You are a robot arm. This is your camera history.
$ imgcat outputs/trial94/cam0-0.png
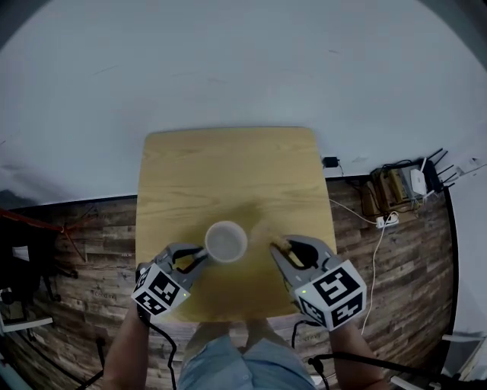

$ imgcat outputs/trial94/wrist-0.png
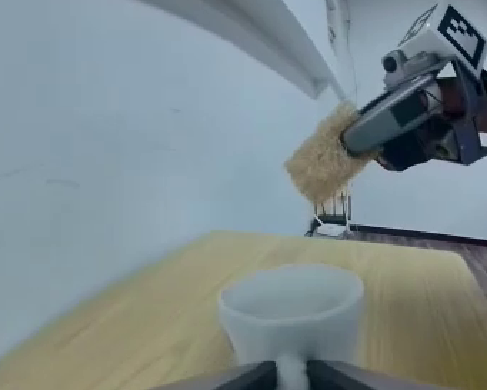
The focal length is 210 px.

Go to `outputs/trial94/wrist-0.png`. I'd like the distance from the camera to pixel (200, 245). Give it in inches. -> Approximately 20.8 inches
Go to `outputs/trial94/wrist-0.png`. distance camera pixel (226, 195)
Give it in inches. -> Approximately 28.5 inches
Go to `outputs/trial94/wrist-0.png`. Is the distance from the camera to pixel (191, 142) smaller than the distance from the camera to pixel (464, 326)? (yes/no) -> No
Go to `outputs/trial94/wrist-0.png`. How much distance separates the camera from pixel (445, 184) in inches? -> Approximately 61.5 inches
